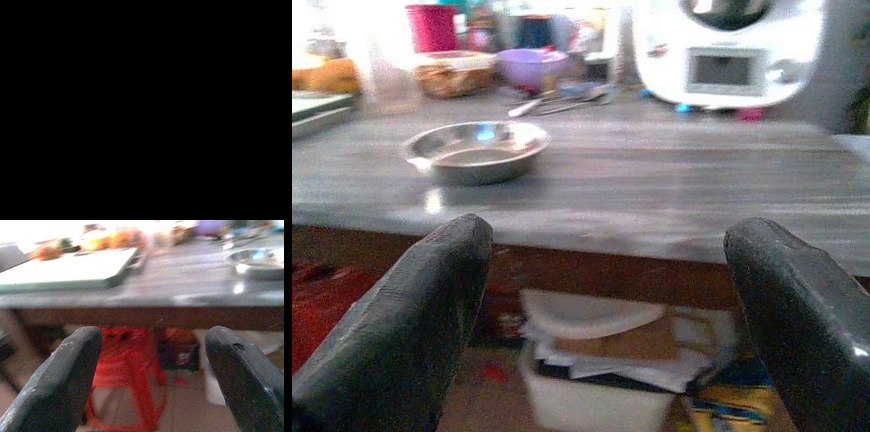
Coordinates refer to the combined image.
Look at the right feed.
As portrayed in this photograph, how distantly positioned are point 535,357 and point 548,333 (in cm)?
5.7

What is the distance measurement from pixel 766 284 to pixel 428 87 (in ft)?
2.301

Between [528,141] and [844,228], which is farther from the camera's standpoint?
[528,141]

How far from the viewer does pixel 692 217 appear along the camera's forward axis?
0.278m

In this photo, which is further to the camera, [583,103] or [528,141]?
[583,103]

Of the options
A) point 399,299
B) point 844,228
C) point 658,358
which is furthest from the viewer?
point 658,358

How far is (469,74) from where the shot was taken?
2.194ft

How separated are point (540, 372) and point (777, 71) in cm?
69.3

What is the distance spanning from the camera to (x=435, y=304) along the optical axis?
0.066 m

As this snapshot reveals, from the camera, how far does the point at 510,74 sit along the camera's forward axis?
2.397ft

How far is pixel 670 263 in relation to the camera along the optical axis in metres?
0.269

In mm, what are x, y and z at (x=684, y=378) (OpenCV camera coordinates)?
(190, 308, 675)

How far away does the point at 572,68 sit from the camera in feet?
2.500

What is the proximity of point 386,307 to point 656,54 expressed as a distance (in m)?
0.640

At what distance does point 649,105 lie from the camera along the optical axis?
2.037ft

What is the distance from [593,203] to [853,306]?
0.247 m

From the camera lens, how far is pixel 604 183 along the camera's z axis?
1.106 ft

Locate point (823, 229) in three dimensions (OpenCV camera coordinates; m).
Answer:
(0.172, 0.013, 0.259)

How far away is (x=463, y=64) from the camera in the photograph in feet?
2.186

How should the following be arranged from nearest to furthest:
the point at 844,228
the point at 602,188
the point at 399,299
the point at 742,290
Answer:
the point at 399,299, the point at 742,290, the point at 844,228, the point at 602,188

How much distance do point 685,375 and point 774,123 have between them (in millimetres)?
466

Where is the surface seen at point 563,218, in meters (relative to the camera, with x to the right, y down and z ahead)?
(-0.014, 0.005, 0.287)

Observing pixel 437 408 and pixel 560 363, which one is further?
pixel 560 363
